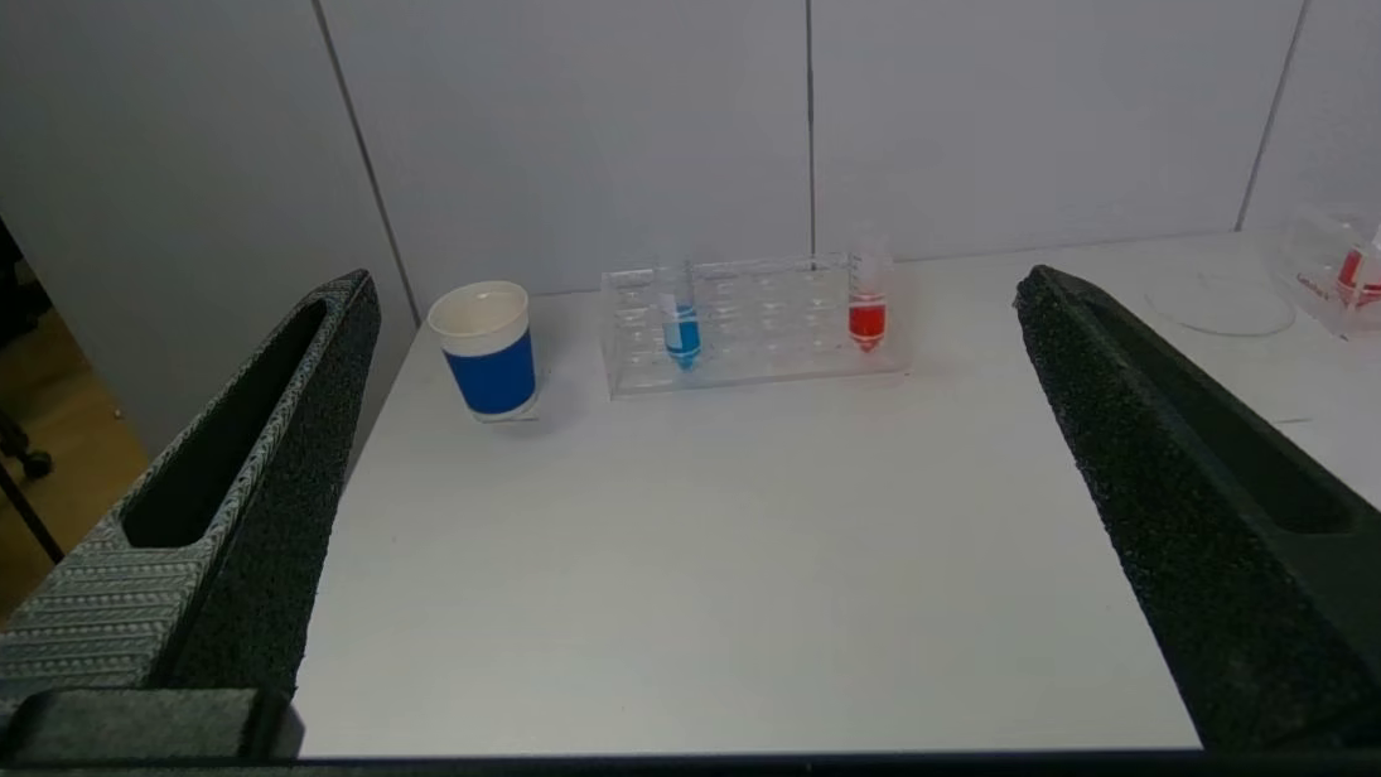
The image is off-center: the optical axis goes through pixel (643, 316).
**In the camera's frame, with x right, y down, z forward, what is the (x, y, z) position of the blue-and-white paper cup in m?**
(-0.119, 0.027, 0.625)

